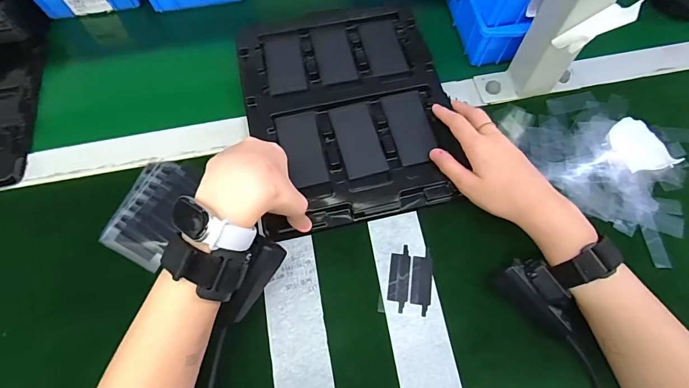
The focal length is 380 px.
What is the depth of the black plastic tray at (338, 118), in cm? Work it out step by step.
Opposite edges: (329, 11), (374, 218)
True span: about 23.9 cm
Span in the image = sqrt((374 - 329)^2 + (218 - 11)^2) = 212 px
Distance = focal length * true span / span in the image = 380 * 23.9 / 212 = 42.8 cm
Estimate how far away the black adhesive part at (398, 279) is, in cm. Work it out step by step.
Opposite edges: (405, 244), (399, 313)
True span: about 6.6 cm
Span in the image = sqrt((405 - 399)^2 + (313 - 244)^2) = 69 px
Distance = focal length * true span / span in the image = 380 * 6.6 / 69 = 36.3 cm
